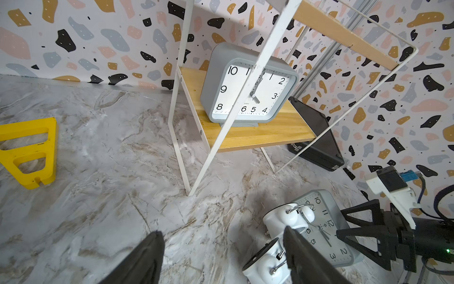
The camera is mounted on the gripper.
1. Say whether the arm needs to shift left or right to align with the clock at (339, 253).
Right, no doubt.
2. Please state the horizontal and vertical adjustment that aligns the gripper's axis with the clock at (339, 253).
Shift 23.9 cm to the right and 24.3 cm down.
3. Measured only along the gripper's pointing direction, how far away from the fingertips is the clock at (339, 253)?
The clock at (339, 253): 13.7 cm.
